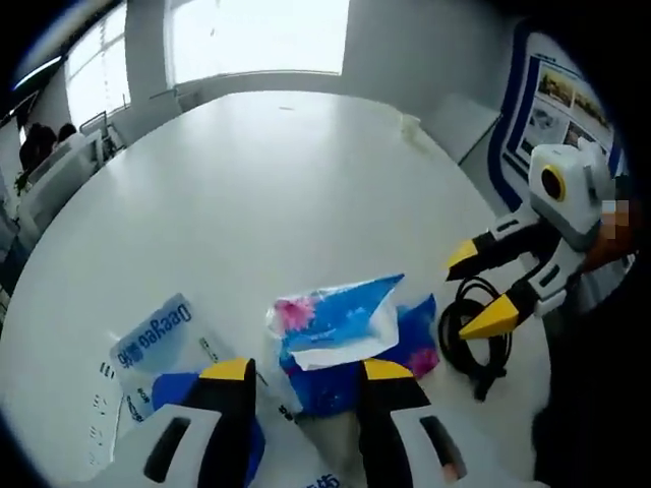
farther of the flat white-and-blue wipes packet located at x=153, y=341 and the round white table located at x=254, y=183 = round white table
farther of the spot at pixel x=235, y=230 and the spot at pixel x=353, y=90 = spot at pixel x=353, y=90
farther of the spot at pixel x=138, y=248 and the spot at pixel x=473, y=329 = spot at pixel x=138, y=248
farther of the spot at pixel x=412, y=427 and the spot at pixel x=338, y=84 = spot at pixel x=338, y=84
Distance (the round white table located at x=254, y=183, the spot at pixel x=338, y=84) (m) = 1.79
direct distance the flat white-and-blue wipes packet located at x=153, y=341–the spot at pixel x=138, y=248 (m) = 0.17
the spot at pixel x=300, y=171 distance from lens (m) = 0.35
